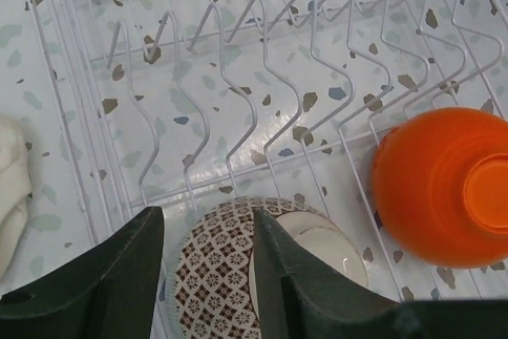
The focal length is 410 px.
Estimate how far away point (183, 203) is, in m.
0.298
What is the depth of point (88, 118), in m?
0.304
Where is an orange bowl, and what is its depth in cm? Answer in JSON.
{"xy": [462, 184], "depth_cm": 23.7}
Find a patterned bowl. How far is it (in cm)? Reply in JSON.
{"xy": [210, 287], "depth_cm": 20.5}
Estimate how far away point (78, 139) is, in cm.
29.9
